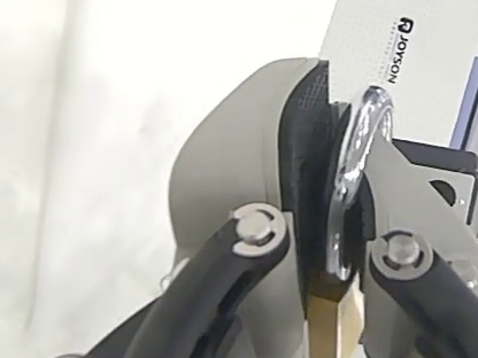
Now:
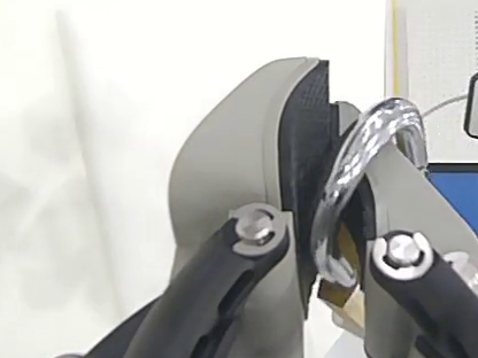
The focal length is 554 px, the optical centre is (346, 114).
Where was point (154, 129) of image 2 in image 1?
[117, 89]
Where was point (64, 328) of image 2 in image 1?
out of view
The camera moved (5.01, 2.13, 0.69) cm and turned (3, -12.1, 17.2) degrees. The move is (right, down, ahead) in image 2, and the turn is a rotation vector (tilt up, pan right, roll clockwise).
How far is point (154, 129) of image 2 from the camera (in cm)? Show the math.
Same point in image 1: (117, 89)
Lens distortion: small
With the camera's turn undone = (117, 89) rotated by (-3, 12.1, -17.2) degrees = (250, 166)
Shift in x = 250 - 154 = 96 px
Pixels from centre = 250 - 346 = -96 px
Depth = (focal length × move right - pixels from centre × move ahead) / shift = (554 × 5.01 - (-96) × 0.69) / 96 = (2775.54 - (-66.24)) / 96 = 2841.78 / 96 = 29.6 cm
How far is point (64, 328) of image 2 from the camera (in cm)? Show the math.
Same point in image 1: out of view, so can't triangulate
Estimated depth ≈ 24.5 cm
